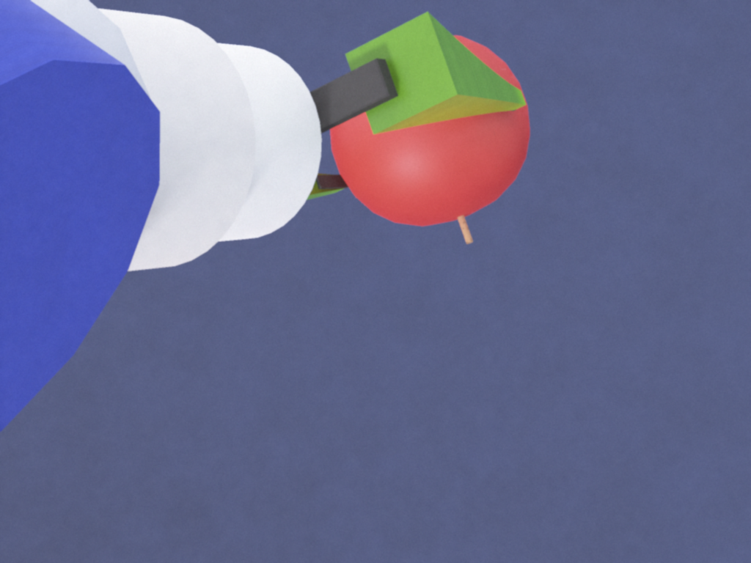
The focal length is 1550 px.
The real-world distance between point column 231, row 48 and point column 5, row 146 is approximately 16.2 cm.
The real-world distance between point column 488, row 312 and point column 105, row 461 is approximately 42.6 cm.
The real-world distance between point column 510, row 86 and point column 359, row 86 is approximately 9.6 cm.
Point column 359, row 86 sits 43.9 cm from the camera.
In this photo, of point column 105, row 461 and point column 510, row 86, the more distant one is point column 105, row 461.
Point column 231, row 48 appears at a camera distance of 43.3 cm.
